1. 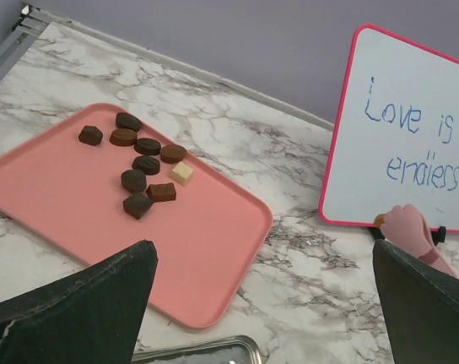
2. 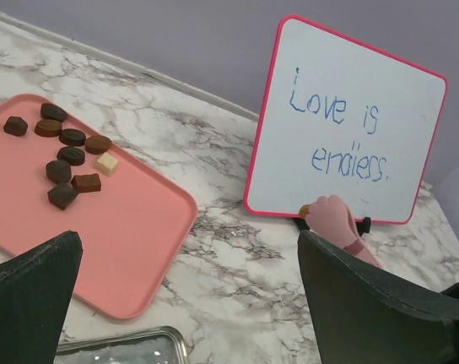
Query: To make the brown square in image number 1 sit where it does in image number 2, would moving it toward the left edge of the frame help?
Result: Yes
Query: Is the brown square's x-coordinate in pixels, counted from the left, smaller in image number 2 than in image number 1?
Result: Yes
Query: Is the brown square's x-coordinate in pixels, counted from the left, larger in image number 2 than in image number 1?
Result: No
